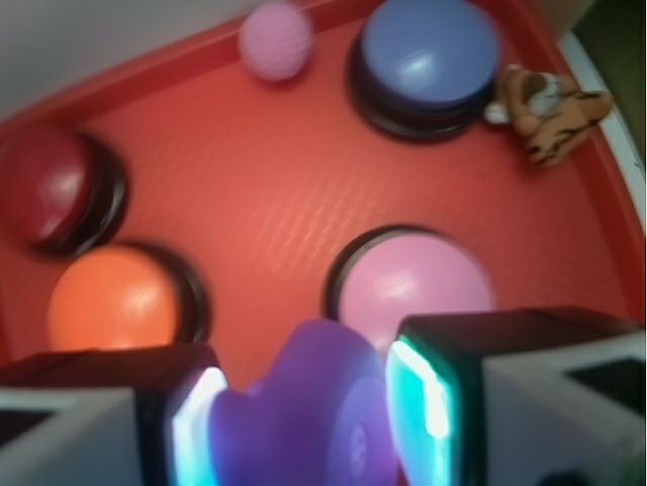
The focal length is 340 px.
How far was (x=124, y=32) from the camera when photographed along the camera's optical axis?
18.5 centimetres

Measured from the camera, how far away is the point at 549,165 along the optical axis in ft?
0.565

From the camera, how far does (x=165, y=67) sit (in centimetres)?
19.9

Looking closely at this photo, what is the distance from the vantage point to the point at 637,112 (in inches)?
7.40

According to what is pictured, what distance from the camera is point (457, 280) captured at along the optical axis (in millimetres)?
154

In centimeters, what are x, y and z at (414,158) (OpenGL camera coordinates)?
(6.4, 5.3, -19.5)

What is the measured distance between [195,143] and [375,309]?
145mm

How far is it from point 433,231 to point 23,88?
0.266 m

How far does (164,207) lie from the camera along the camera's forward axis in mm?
201

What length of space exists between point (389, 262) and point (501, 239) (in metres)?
0.081

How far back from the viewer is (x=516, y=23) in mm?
194

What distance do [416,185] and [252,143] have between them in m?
0.101

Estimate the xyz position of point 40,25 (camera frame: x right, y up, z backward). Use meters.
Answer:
(-0.148, 0.123, -0.163)

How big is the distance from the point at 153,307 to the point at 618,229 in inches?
10.20

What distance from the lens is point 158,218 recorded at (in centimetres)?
20.1

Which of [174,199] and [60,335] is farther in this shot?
[174,199]

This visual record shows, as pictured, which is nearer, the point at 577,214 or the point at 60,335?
the point at 60,335

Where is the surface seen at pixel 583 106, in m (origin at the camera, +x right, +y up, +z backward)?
(0.147, 0.075, -0.162)

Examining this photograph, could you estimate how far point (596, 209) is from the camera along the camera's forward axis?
18.5 cm

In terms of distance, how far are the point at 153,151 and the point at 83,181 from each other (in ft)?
0.150
